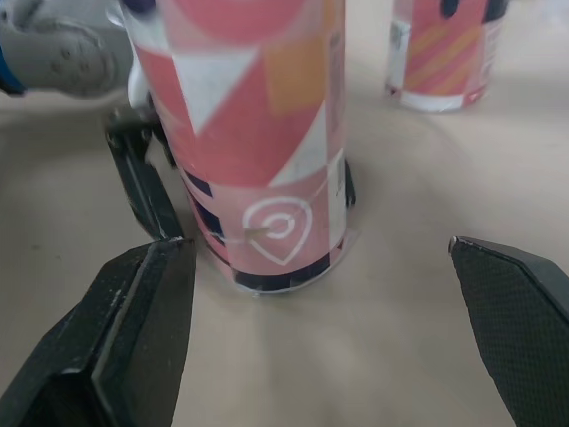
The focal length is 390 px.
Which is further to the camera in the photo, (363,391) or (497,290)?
(363,391)

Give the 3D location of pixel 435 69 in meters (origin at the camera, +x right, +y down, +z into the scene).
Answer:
(0.091, -0.087, 0.233)

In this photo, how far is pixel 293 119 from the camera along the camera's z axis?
0.381ft

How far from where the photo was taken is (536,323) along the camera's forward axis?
0.07m

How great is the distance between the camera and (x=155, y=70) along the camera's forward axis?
11.0 centimetres

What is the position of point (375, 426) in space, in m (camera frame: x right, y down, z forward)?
(0.030, 0.070, 0.128)

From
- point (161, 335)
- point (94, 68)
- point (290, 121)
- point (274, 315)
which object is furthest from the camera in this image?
point (94, 68)

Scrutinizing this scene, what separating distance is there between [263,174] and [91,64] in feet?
0.56

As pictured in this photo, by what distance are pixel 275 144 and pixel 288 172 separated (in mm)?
12

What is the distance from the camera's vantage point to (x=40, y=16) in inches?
8.85

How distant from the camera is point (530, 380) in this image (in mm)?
70

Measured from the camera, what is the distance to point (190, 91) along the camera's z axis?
10.9 cm

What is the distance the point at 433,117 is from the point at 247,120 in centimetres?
17.7

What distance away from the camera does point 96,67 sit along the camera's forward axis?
234mm

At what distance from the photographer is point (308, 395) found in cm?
13.9

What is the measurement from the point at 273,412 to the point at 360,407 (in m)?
0.03

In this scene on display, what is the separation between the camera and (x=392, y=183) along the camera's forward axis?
0.21 m

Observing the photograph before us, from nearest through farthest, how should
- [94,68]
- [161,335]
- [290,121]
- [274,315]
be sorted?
[161,335]
[290,121]
[274,315]
[94,68]

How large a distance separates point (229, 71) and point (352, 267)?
104 millimetres

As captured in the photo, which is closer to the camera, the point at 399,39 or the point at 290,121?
the point at 290,121

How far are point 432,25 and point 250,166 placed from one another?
0.528 feet

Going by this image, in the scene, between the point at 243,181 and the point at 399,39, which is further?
the point at 399,39

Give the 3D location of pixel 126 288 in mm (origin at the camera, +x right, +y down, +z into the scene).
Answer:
(-27, 13, 67)
